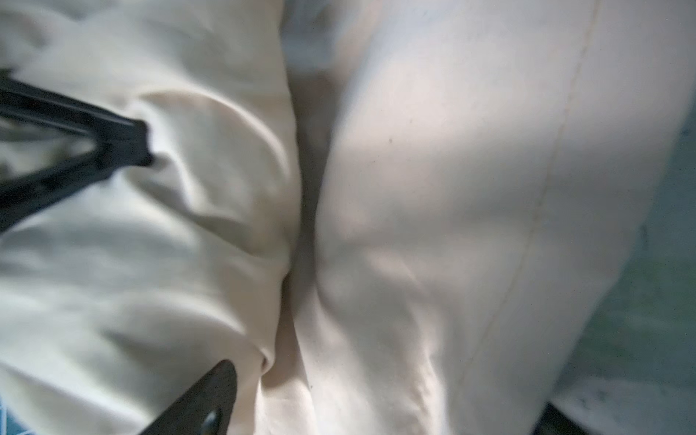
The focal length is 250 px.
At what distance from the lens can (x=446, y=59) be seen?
0.098 metres

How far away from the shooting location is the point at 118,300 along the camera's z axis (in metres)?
0.090

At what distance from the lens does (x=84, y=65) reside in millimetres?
88

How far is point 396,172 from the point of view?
117 millimetres

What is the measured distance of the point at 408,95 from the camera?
111 millimetres

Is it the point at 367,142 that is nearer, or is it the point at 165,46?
the point at 165,46

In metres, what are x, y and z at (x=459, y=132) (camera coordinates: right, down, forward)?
(0.044, -0.031, 0.098)

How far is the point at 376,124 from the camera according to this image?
0.408 ft

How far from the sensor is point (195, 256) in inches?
3.85

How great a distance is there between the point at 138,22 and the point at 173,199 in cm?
6.0

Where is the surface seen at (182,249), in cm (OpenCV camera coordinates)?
(-6.4, 1.2, 9.7)

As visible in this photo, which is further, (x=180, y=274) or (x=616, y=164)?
(x=180, y=274)

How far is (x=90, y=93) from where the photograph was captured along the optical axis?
97 mm

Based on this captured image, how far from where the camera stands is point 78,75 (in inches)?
3.55

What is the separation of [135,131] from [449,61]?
0.398ft

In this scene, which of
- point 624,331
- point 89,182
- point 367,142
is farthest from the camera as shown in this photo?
point 367,142

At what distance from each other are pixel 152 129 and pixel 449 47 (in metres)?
0.116

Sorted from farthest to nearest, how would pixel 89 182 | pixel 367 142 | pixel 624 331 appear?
pixel 367 142
pixel 89 182
pixel 624 331

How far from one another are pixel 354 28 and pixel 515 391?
6.85 inches

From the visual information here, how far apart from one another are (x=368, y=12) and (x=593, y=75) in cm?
10.8

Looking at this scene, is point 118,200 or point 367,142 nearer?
point 118,200

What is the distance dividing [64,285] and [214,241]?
1.87 inches

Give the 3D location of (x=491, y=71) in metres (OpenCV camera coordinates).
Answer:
(0.051, -0.048, 0.089)
